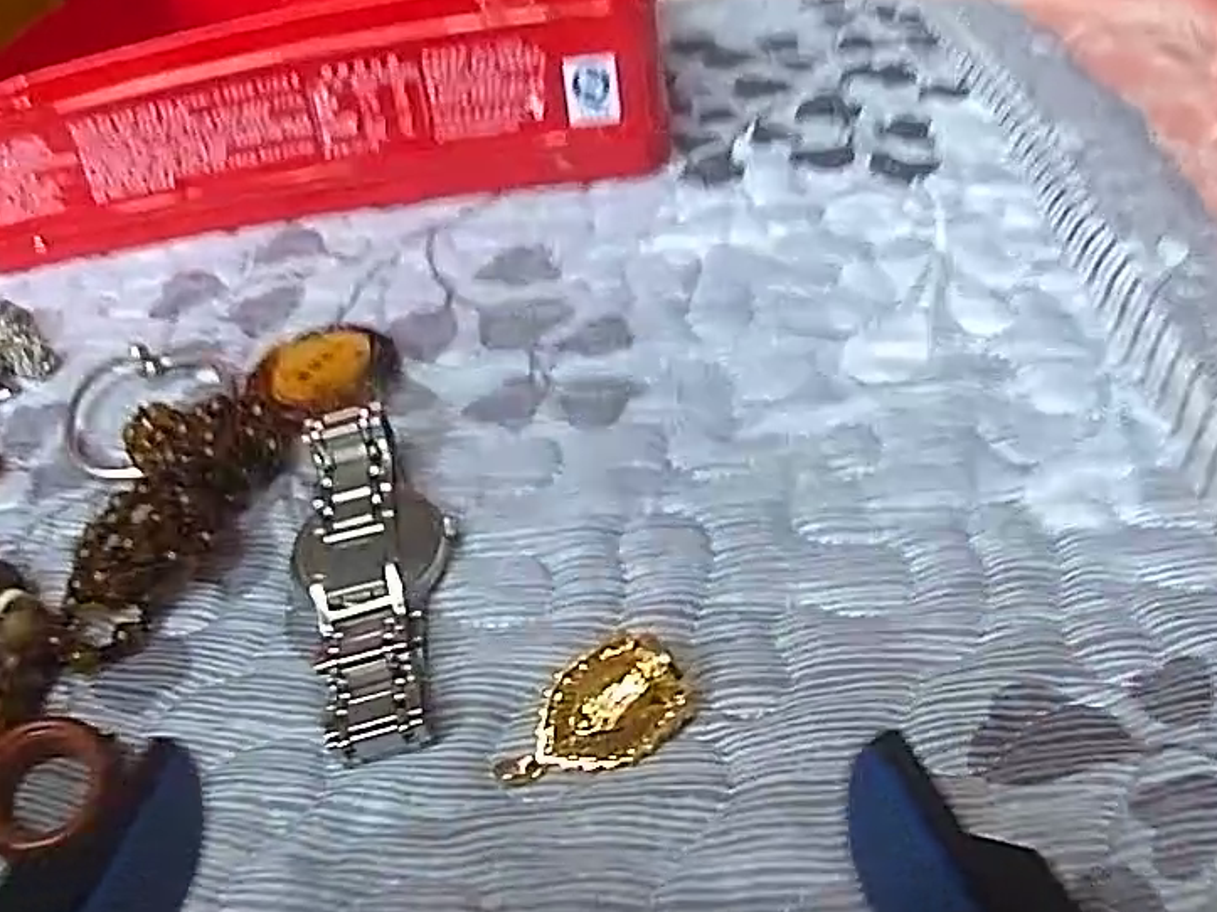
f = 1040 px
If you're looking at the metal watch in the image and want to look at the gold pendant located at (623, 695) next, which way do you shift your gaze, left or right?
Right
Someone behind the camera has a finger on the gold pendant. Should I tell them to slide it left or right to reach the metal watch?
Left
